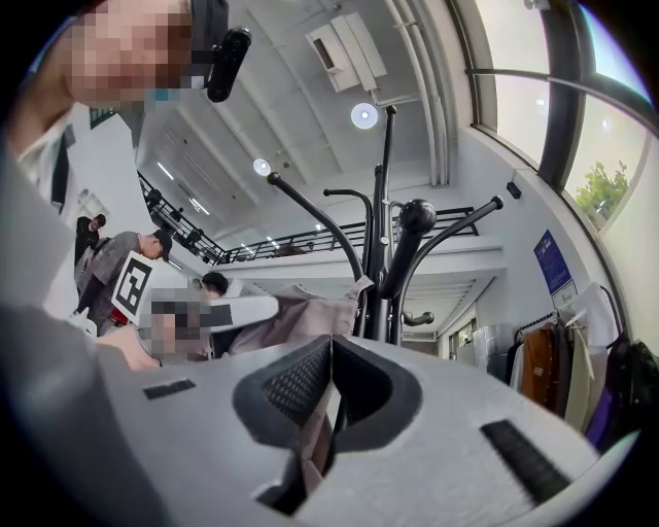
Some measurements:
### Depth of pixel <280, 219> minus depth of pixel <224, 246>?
-7.9 ft

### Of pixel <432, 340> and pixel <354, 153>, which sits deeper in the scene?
Pixel <432, 340>

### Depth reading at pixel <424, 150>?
9.9 ft

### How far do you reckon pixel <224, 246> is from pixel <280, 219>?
15.7 ft

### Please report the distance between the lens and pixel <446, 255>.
5.8 ft

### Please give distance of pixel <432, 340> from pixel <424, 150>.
20.3 ft

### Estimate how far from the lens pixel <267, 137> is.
12.7 ft

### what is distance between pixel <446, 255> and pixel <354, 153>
12.1 ft

